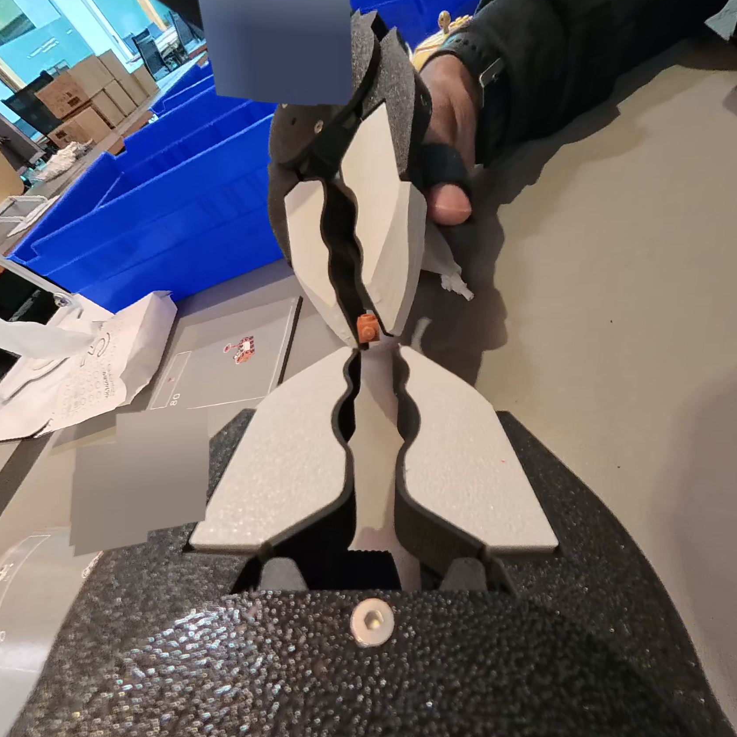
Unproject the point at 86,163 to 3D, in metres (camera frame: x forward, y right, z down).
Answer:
(1.767, -1.344, -0.971)

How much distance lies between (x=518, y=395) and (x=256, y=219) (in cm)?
25.1

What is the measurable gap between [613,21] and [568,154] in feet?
0.25

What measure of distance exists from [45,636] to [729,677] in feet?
0.85

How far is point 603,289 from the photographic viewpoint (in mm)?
186

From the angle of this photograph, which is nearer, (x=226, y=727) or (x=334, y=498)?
(x=226, y=727)

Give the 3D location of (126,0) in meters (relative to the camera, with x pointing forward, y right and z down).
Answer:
(5.103, -3.278, -4.991)

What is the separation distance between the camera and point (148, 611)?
5.3 cm

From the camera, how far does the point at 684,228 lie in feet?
0.61

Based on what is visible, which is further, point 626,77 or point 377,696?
point 626,77

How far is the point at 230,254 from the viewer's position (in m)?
0.33

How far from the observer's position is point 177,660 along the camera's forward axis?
4.5 centimetres

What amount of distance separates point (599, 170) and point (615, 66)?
8.5cm

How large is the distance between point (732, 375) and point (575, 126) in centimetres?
23.0

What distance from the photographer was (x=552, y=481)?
0.07 m

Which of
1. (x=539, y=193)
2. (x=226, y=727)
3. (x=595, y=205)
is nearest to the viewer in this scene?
(x=226, y=727)

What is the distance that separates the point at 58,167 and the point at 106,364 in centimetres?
232.3

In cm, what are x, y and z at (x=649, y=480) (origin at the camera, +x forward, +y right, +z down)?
(13.1, 10.8, 4.3)

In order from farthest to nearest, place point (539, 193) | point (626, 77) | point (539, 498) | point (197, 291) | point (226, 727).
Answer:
1. point (197, 291)
2. point (626, 77)
3. point (539, 193)
4. point (539, 498)
5. point (226, 727)

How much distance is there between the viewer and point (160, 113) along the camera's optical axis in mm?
603

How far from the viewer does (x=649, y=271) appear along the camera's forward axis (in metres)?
0.18

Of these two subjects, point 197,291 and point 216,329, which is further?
point 197,291

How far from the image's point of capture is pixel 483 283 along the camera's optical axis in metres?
0.22
